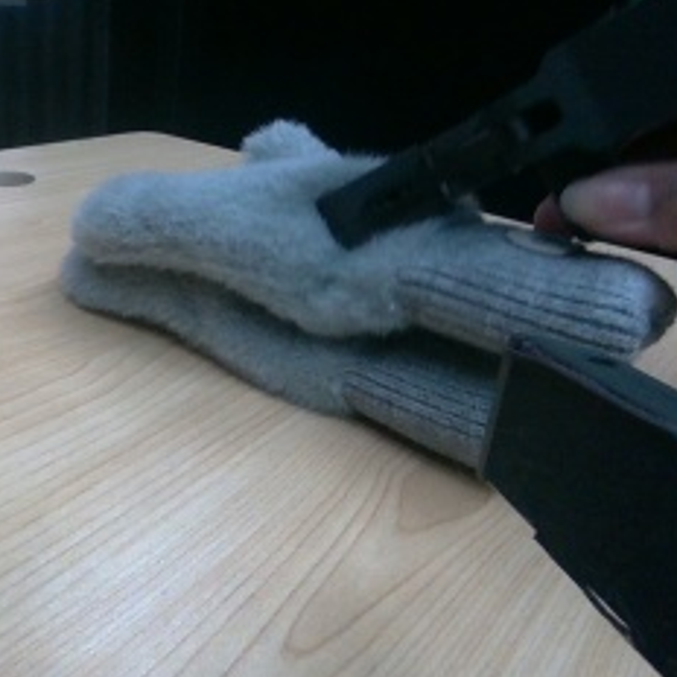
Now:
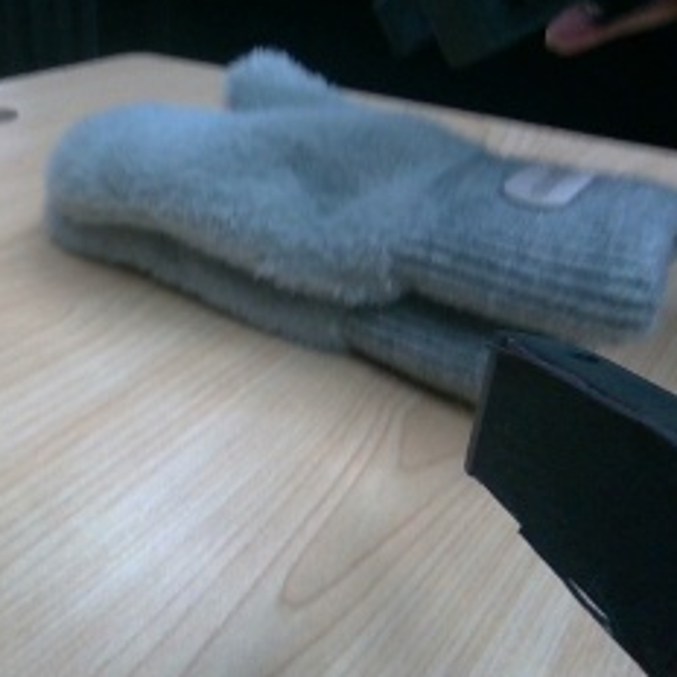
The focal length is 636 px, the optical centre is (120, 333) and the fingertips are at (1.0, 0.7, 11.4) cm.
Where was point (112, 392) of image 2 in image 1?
[124, 442]
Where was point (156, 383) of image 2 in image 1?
[166, 436]
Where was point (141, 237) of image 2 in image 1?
[163, 286]
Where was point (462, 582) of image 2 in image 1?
[459, 639]
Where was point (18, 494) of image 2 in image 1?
[34, 534]
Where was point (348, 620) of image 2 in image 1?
[351, 669]
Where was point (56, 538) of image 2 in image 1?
[70, 577]
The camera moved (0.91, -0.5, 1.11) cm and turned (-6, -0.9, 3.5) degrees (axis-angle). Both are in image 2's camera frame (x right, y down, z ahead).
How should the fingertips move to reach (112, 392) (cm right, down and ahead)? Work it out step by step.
In image 1: (124, 442)
Lens distortion: small
Without the rotation = (124, 442) rotated by (6, 0.9, -3.5) degrees = (138, 374)
Parallax in x = 138 - 112 = 26 px
Pixels from centre = 138 - 120 = 18 px
Depth = (focal length · move right - pixels from centre · move ahead) / parallax = (636 · 0.91 - 18 · 1.11) / 26 = (578.76 - 19.98) / 26 = 558.78 / 26 = 21.5 cm
Right of the camera = (x - centre x) · depth / focal length = (112 - 120) · 21.5 / 636 = -0.3 cm
Down from the camera = (y - centre y) · depth / focal length = (392 - 333) · 21.5 / 636 = 2.0 cm
From the fingertips = (right, down, depth) - fingertips = (-0.3, 2.0, 21.5) - (1.0, 0.7, 11.4) = (-1.3, 1.3, 10.1) cm
Would the fingertips close on that exact spot? no
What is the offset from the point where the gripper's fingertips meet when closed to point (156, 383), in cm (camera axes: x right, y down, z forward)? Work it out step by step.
In image 1: (166, 436)
Lens distortion: small
Without the rotation = (166, 436) rotated by (6, 0.9, -3.5) degrees = (180, 365)
Parallax in x = 180 - 156 = 24 px
Pixels from centre = 180 - 120 = 60 px
Depth = (focal length · move right - pixels from centre · move ahead) / parallax = (636 · 0.91 - 60 · 1.11) / 24 = (578.76 - 66.6) / 24 = 512.16 / 24 = 21.3 cm
Right of the camera = (x - centre x) · depth / focal length = (156 - 120) · 21.3 / 636 = 1.2 cm
Down from the camera = (y - centre y) · depth / focal length = (383 - 333) · 21.3 / 636 = 1.7 cm
From the fingertips = (right, down, depth) - fingertips = (1.2, 1.7, 21.3) - (1.0, 0.7, 11.4) = (0.2, 1.0, 9.9) cm
Would the fingertips close on that exact spot? no
